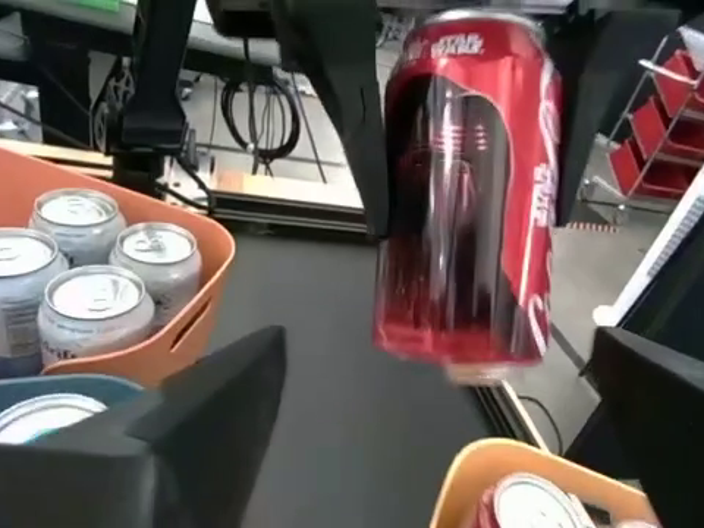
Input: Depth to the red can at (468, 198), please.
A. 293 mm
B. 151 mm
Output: B
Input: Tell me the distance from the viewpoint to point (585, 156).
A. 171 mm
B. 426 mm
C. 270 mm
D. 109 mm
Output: A
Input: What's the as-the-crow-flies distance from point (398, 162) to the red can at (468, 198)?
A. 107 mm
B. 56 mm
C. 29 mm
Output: C
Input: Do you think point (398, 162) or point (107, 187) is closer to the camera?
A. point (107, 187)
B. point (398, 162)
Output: B
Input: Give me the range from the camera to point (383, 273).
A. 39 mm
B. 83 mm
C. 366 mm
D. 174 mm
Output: D
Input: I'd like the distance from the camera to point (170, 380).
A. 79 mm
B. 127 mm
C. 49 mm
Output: A
